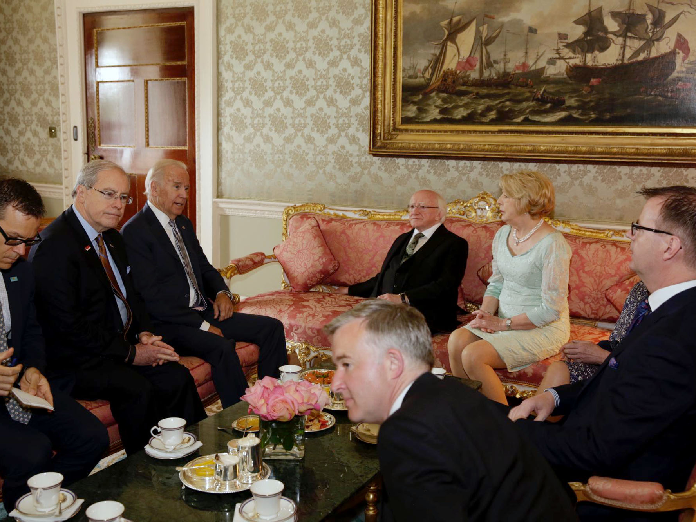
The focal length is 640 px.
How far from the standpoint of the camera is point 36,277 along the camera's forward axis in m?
2.80

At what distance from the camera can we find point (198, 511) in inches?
72.0

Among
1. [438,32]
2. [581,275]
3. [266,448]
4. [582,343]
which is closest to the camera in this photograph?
[266,448]

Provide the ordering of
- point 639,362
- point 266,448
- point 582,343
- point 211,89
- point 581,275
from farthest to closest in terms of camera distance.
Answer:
point 211,89 > point 581,275 > point 582,343 > point 266,448 > point 639,362

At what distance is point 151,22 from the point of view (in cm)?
587

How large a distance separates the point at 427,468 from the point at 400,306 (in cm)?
40

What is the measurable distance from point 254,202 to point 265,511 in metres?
4.12

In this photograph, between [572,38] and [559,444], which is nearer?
[559,444]

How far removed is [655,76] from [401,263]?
1.99m

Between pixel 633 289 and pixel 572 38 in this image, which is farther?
pixel 572 38

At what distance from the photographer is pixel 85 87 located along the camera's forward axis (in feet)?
20.8

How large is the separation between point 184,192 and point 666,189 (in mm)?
2573

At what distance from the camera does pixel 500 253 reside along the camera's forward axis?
366cm

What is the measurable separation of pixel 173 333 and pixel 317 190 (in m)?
2.29

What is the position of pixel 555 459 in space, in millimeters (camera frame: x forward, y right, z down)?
(1961, 629, 604)

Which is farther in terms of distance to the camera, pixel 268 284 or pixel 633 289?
pixel 268 284

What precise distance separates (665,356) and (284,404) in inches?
45.0

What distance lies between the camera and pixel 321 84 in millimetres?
5254

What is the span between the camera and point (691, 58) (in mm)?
3998

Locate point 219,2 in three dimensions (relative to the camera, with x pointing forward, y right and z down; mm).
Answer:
(5603, -1125, -2272)

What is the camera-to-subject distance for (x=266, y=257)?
15.5 feet

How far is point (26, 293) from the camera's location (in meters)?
2.62

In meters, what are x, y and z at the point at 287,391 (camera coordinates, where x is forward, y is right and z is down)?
(2.14, -0.20, 0.44)
